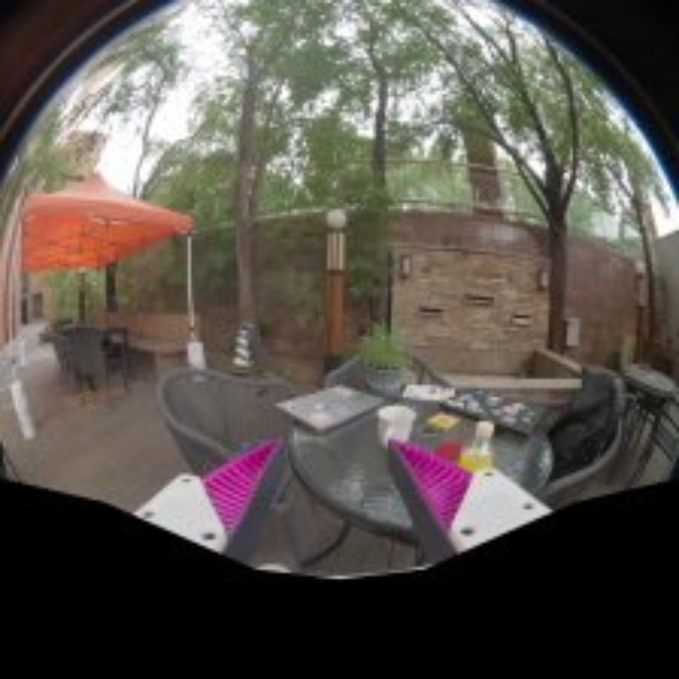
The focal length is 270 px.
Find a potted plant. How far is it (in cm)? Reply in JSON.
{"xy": [386, 356], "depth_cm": 93.3}
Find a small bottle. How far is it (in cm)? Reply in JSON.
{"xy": [477, 456], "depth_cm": 41.3}
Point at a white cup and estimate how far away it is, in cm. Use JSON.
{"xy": [395, 419], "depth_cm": 61.8}
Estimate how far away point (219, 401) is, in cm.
107.3
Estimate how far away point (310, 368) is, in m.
3.59
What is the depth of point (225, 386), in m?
1.08
